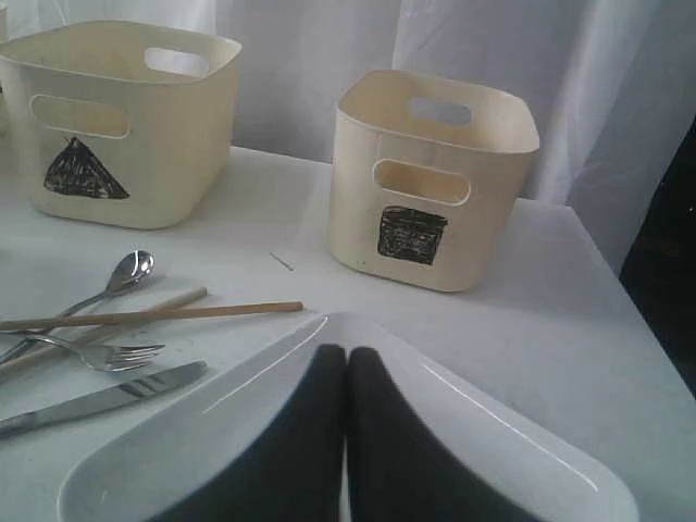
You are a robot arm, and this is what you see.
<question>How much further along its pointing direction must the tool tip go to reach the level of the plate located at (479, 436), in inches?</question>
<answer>Roughly 6.8 in.</answer>
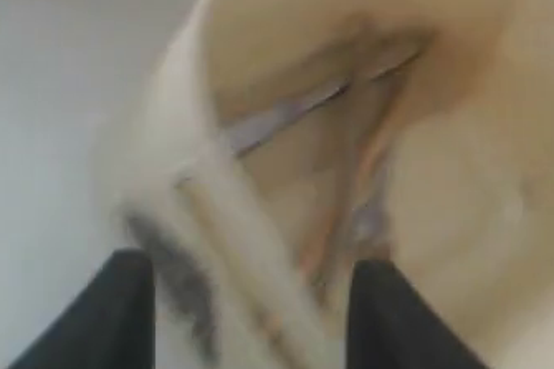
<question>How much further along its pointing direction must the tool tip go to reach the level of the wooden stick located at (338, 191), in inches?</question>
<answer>Roughly 9.8 in.</answer>
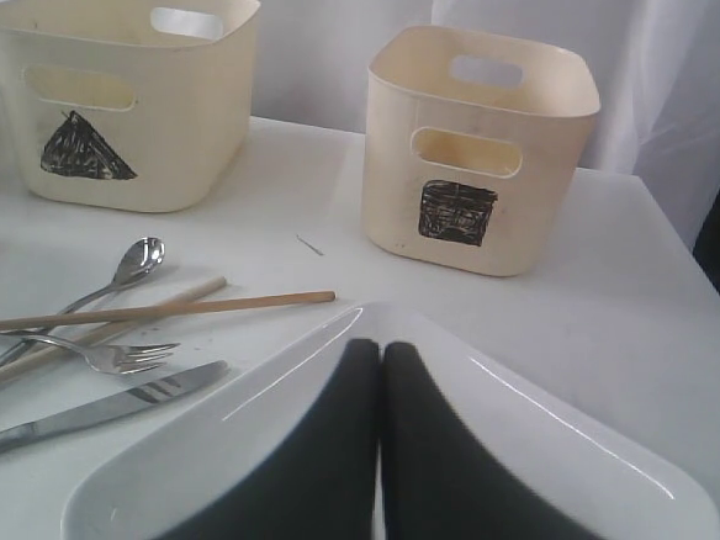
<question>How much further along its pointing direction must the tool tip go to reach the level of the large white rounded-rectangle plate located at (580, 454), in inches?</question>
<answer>Roughly 6.3 in.</answer>
